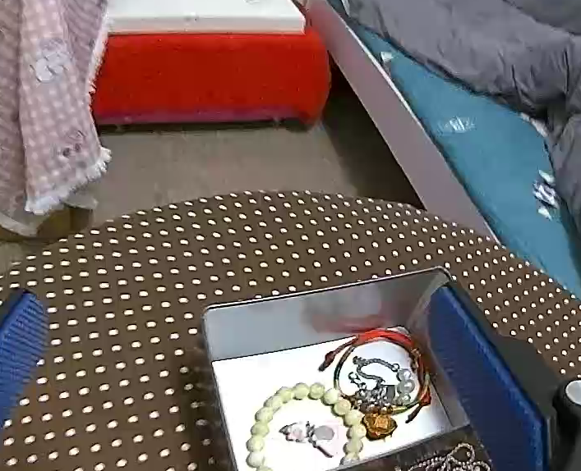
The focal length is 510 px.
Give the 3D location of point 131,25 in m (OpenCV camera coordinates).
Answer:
(-0.423, -0.558, 1.224)

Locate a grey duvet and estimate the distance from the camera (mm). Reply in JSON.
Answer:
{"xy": [562, 72], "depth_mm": 999}

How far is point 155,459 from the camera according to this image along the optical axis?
24.9 cm

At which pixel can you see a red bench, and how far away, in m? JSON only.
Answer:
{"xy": [209, 63], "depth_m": 1.324}

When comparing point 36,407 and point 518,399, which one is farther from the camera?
point 36,407

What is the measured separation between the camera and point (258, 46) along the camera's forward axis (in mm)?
1327

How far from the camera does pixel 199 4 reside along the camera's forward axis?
132.1 centimetres

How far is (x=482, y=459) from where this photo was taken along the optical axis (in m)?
0.278

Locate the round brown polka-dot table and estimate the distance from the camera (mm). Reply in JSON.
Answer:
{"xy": [102, 301], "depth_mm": 305}

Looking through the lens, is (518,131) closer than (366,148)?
Yes

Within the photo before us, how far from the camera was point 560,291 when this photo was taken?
1.261 feet

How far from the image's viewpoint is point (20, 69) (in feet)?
2.424

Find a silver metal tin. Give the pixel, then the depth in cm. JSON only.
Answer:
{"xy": [233, 326], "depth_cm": 25.9}

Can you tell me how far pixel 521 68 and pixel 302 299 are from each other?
3.508 ft

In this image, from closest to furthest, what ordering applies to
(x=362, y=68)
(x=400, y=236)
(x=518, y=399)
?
1. (x=518, y=399)
2. (x=400, y=236)
3. (x=362, y=68)

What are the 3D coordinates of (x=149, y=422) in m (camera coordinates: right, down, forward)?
(-0.074, 0.107, 0.262)

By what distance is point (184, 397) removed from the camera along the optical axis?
277 millimetres

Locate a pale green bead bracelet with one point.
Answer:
[279, 400]

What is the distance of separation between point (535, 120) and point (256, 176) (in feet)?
2.583

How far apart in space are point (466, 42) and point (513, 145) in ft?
1.039

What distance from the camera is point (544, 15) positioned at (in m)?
1.303

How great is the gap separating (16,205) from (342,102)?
1172mm
